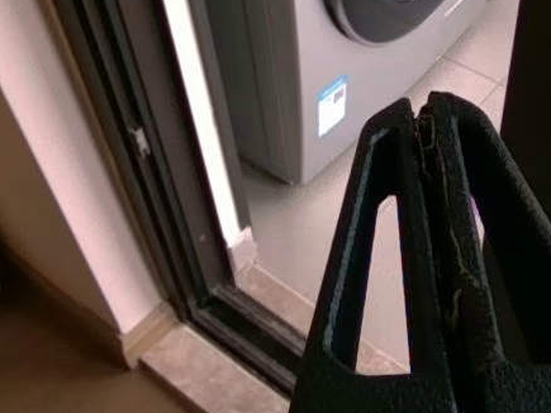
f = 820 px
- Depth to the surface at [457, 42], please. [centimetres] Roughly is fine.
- around 166 centimetres
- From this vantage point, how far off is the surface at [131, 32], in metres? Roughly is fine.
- around 0.89 metres
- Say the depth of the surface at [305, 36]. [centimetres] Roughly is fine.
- around 115 centimetres
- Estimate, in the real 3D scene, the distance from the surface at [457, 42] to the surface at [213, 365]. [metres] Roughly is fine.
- around 0.85 metres
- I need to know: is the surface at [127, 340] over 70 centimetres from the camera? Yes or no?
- yes
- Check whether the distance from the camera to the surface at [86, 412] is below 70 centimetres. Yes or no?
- no
